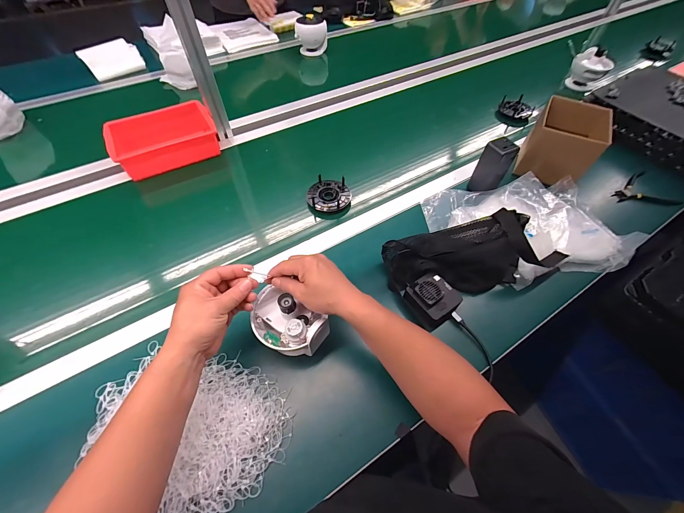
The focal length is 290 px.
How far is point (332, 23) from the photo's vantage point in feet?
4.215

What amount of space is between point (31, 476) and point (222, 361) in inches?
10.63

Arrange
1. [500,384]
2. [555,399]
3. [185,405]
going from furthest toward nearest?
1. [500,384]
2. [555,399]
3. [185,405]

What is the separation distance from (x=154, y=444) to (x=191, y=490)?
11.6 cm

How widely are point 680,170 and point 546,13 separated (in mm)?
1447

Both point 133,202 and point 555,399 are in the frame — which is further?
point 555,399

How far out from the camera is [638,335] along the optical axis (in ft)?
2.042

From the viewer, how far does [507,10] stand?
5.552 ft

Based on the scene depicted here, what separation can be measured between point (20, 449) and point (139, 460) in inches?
10.98

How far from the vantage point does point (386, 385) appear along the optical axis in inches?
18.09

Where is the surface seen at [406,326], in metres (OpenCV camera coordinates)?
(0.084, 0.091, 0.379)

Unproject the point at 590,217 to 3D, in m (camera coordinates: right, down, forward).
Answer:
(0.526, -0.082, 0.614)

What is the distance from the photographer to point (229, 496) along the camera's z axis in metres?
0.378

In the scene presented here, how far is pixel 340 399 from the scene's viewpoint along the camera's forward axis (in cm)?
44.7

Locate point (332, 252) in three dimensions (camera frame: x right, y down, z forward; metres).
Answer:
(-0.021, -0.008, 0.625)

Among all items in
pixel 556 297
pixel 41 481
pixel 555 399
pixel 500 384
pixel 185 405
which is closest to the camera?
pixel 185 405

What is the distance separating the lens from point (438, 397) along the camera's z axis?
1.166 ft

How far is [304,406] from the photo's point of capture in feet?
1.453

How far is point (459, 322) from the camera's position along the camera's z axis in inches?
20.16

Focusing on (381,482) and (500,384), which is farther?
(500,384)

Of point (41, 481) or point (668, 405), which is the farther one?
point (668, 405)

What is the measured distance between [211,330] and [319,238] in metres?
0.324

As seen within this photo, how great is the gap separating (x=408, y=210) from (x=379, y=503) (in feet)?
1.730
